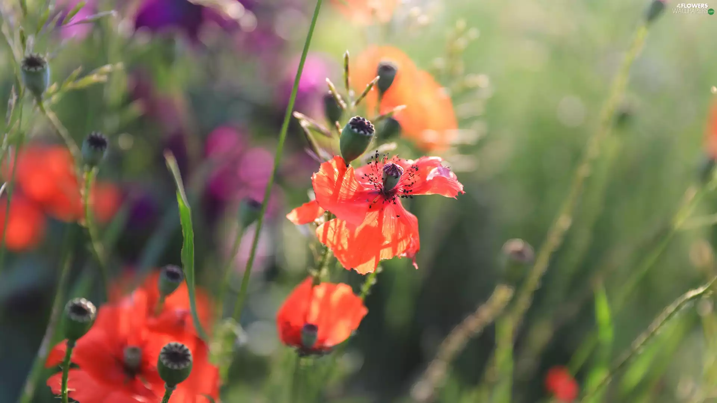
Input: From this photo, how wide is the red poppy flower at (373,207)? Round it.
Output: It's about 6 centimeters across.
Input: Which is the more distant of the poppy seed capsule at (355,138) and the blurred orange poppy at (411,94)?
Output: That's the blurred orange poppy.
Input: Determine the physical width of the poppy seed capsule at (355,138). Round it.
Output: Maybe 1 centimeter.
